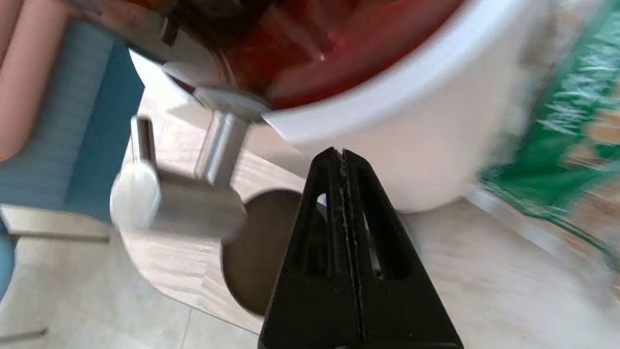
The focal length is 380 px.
What's the camera depth reading for the point at 508,25, in inches? Reply in plain English.
Maybe 5.2 inches.

Which lies at the greater depth: the point at 146,341 or the point at 475,199? Reply in plain English.
The point at 146,341 is more distant.

Of the point at 581,319 and the point at 35,273, which lies nearer to the camera? Reply in plain English.
Pretty sure it's the point at 581,319.

What's the distance to the point at 88,67 from the camera position, in inches? Reply in plain English.
Close to 42.9 inches.

